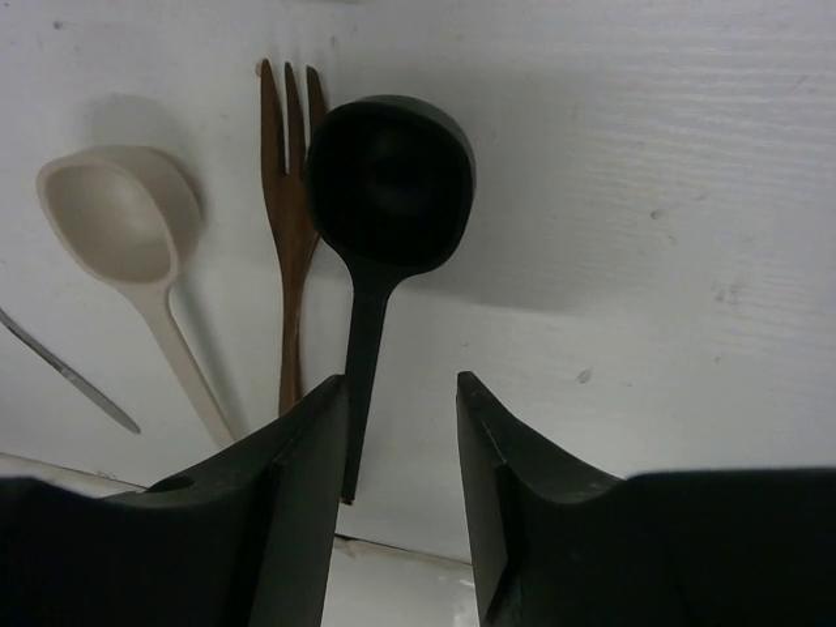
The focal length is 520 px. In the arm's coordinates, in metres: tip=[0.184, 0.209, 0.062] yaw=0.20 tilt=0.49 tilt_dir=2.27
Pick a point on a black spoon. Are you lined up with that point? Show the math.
Black spoon: pixel (389, 171)
Going straight down, the gripper lands at: (433, 323)
Offset right in the picture ~ -0.009 m
Offset up in the picture ~ 0.055 m
Picture right, in the arm's axes = (cos(yaw), sin(yaw)) = (cos(0.20), sin(0.20)) = (0.980, 0.199)
Picture up, in the arm's axes = (-sin(yaw), cos(yaw)) = (-0.199, 0.980)
Move = offset right * picture right + offset up * picture up = -0.009 * (0.980, 0.199) + 0.055 * (-0.199, 0.980) = (-0.020, 0.052) m
Goal = tip + move = (0.184, 0.209) + (-0.020, 0.052) = (0.164, 0.261) m
Distance to move = sqrt((-0.020)**2 + 0.052**2) = 0.056 m
Lined up (within 0.02 m)? 0.056 >= 0.02, so no
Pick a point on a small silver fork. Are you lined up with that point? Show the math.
Small silver fork: pixel (65, 372)
Going straight down, the gripper lands at: (433, 323)
Offset right in the picture ~ -0.178 m
Offset up in the picture ~ -0.044 m
Picture right, in the arm's axes = (cos(yaw), sin(yaw)) = (cos(0.20), sin(0.20)) = (0.980, 0.199)
Picture up, in the arm's axes = (-sin(yaw), cos(yaw)) = (-0.199, 0.980)
Move = offset right * picture right + offset up * picture up = -0.178 * (0.980, 0.199) + (-0.044) * (-0.199, 0.980) = (-0.166, -0.079) m
Goal = tip + move = (0.184, 0.209) + (-0.166, -0.079) = (0.018, 0.130) m
Distance to move = sqrt((-0.166)**2 + (-0.079)**2) = 0.184 m
Lined up (within 0.02 m)? 0.184 >= 0.02, so no
